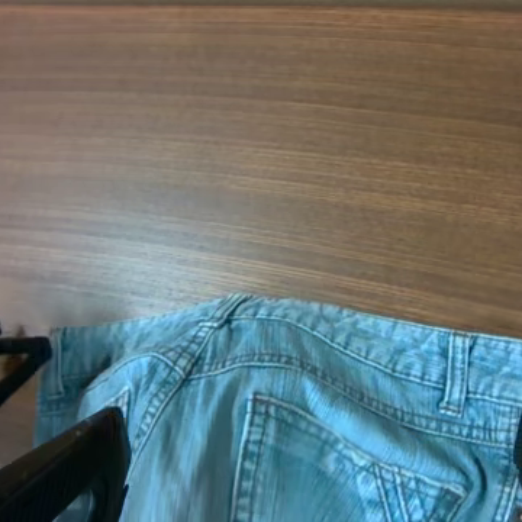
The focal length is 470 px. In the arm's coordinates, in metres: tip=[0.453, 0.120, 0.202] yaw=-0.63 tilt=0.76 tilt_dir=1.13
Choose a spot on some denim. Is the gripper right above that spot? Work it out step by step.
Denim: pixel (402, 406)
Spot straight below the gripper: (391, 420)
Gap right in the image ≈ 0.007 m
Gap up in the image ≈ 0.008 m
Image right, in the arm's axes = (cos(yaw), sin(yaw)) = (cos(-0.63), sin(-0.63)) = (0.808, -0.589)
Image up, in the arm's axes = (-sin(yaw), cos(yaw)) = (0.589, 0.808)
Move = gap right × image right + gap up × image up = 0.007 × (0.808, -0.589) + 0.008 × (0.589, 0.808) = (0.010, 0.002) m
New position = tip + move = (0.453, 0.120) + (0.010, 0.002) = (0.463, 0.122) m
Length of the move = √(0.010² + 0.002²) = 0.010 m
Lined up (within 0.02 m)? 0.010 < 0.02, so yes
